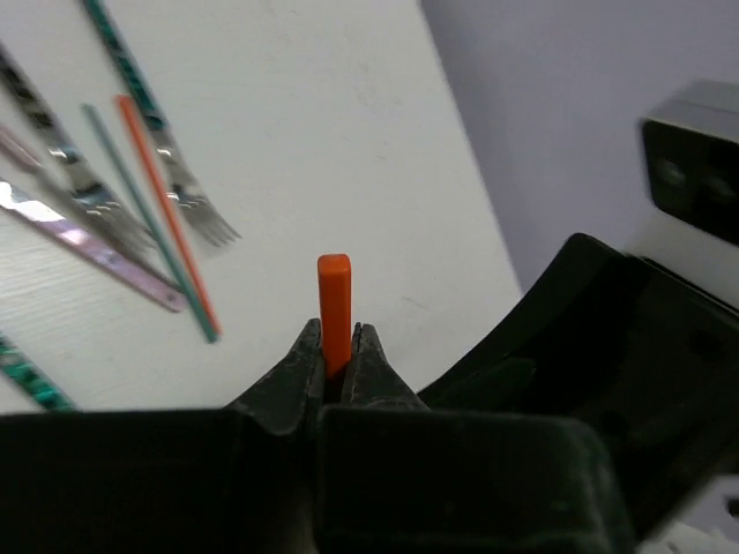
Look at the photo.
distance from camera to pixel x=649, y=322, in mm? Just the number. 142
How much distance separates the camera from the green chopstick near x=155, y=226, in mm? Just the number. 327
depth from camera for pixel x=171, y=195
Give it in mm. Just the number. 339
Is the separation between pixel x=303, y=200 and the camera under 200 millimeters? no
Tell me the distance from the viewpoint to pixel x=113, y=148. Give it in mm. Just the number. 318
Which is farther away in this picture, pixel x=66, y=203 or pixel x=363, y=188? pixel x=363, y=188
How far into the scene is pixel x=62, y=166, counting from the camera, in mm? Just the number. 293
